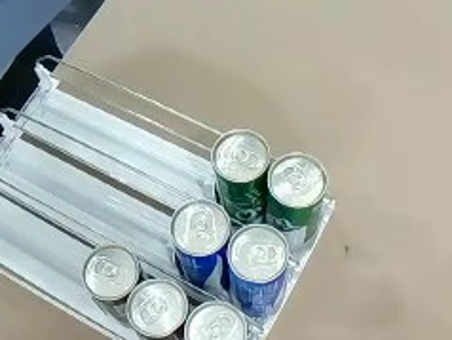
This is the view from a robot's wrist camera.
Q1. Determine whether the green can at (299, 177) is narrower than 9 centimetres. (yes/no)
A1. Yes

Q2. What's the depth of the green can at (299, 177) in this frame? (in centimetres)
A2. 58.3 centimetres

